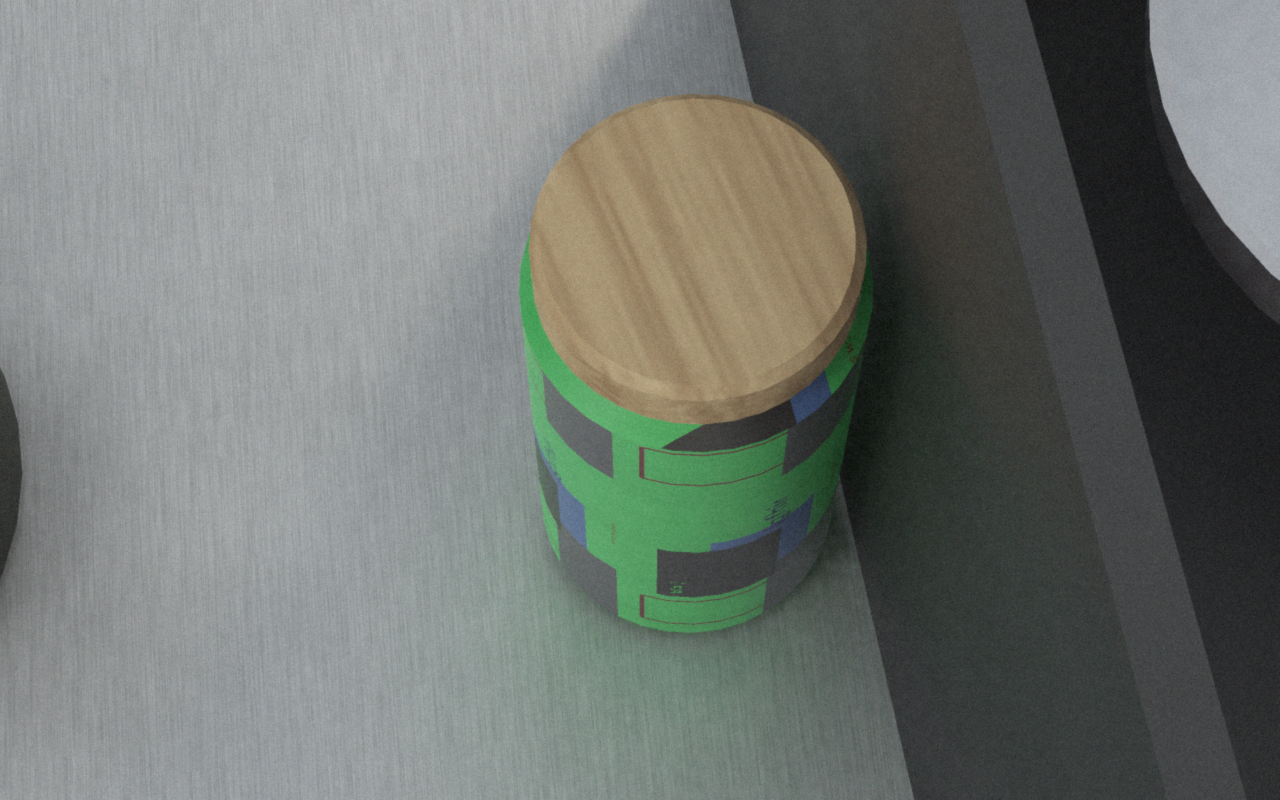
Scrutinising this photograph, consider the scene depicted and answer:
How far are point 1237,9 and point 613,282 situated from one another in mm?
170

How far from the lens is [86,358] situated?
60.1 centimetres

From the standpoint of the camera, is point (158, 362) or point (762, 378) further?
point (158, 362)

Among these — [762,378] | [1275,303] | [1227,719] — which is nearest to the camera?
[762,378]

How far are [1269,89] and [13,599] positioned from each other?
0.945 feet

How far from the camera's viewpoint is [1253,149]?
1.823 ft

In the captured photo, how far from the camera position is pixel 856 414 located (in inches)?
21.62

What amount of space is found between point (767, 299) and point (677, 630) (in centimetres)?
13.1

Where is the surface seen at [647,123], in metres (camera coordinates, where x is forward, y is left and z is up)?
(0.470, -0.001, 0.048)

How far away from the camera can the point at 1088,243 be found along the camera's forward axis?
0.369 metres

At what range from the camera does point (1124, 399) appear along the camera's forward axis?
361mm

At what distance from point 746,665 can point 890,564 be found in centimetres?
5.1

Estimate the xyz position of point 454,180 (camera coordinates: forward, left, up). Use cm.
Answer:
(61.7, 4.3, 5.0)

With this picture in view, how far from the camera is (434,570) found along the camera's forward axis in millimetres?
583

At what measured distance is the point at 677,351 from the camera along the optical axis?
1.490ft

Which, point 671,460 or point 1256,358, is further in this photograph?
point 1256,358

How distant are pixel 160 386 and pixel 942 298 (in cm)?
22.7

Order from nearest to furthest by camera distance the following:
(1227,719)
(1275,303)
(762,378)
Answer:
(762,378) → (1275,303) → (1227,719)

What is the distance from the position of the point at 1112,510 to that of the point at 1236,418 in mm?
247

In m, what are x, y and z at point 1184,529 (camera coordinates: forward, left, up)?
(0.583, -0.118, -0.028)

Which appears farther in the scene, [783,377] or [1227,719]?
[1227,719]

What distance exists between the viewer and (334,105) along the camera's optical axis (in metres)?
0.624

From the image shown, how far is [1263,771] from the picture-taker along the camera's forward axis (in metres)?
0.563
